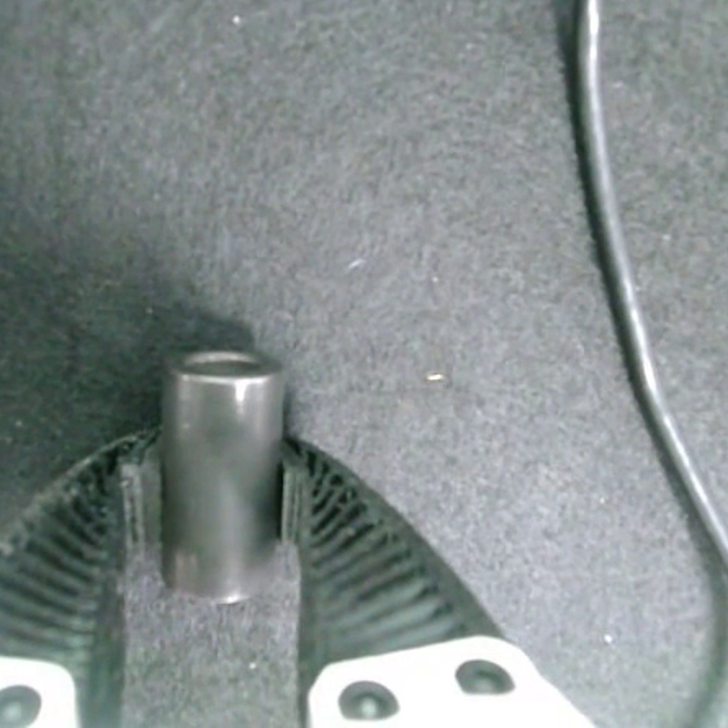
<question>Before I pick it up, is the dark sleeve wider than 0.045m? Format: JSON</question>
<answer>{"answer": false}</answer>
<question>Work out how long the dark sleeve is. In m, please. Round it. Format: JSON</question>
<answer>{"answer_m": 0.04}</answer>
<question>Estimate the distance between the camera and the dark sleeve. In m, please. Round it. Format: JSON</question>
<answer>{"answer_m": 0.11}</answer>
